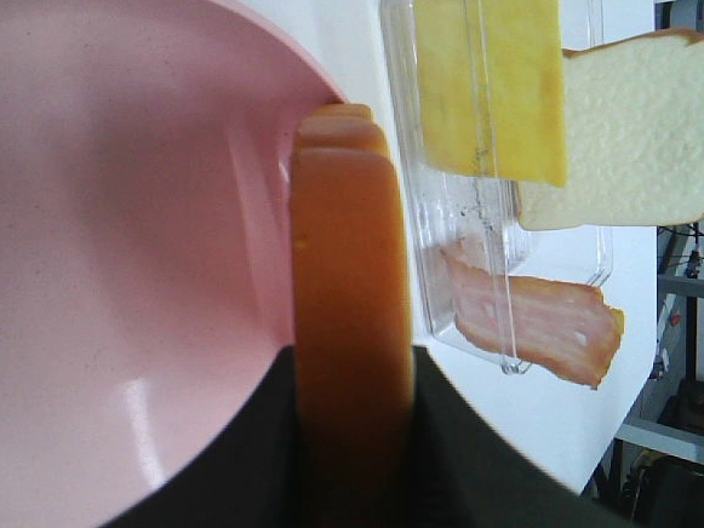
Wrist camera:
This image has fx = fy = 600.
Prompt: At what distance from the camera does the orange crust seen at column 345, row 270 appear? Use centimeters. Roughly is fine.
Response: 9 cm

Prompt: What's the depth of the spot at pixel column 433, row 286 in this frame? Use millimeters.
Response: 313 mm

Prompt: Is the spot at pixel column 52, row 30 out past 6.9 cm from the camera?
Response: Yep

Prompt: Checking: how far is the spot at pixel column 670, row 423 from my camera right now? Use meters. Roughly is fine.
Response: 3.60 m

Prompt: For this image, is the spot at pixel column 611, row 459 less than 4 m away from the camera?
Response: Yep

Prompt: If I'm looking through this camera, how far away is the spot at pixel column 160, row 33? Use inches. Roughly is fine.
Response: 7 in

